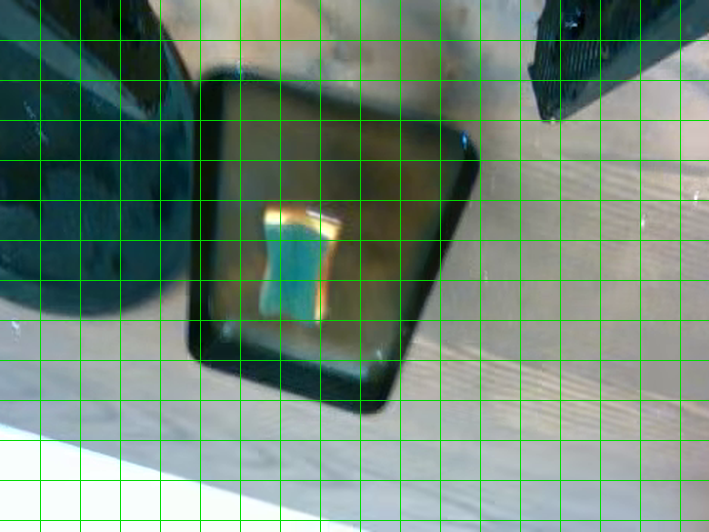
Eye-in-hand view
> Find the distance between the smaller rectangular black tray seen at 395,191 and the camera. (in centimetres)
35 cm
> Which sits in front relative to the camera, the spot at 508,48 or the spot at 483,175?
the spot at 508,48
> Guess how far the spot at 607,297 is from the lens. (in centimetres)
37 cm
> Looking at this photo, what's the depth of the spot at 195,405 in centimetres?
53 cm
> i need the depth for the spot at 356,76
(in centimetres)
32 cm
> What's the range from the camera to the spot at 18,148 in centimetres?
39 cm
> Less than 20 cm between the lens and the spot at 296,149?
nope
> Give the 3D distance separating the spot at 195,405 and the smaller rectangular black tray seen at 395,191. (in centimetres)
35 cm
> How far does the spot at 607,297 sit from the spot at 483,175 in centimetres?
14 cm
